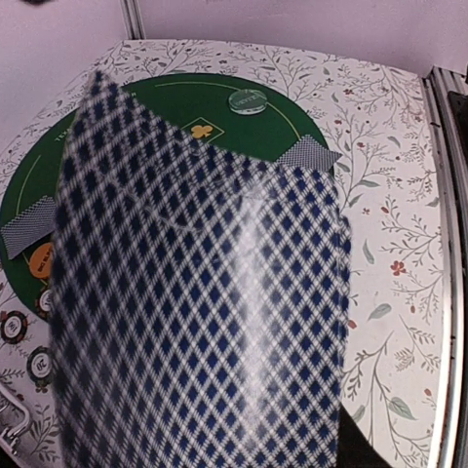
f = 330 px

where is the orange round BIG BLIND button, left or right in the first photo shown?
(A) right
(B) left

(B) left

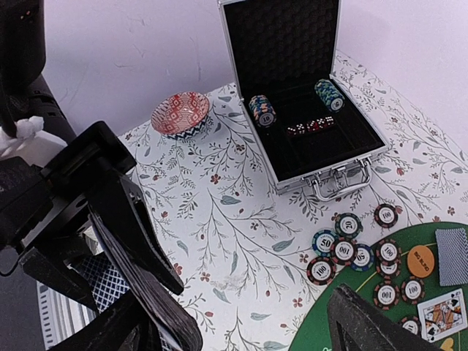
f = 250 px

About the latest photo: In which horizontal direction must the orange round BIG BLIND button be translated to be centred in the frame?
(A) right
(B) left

(B) left

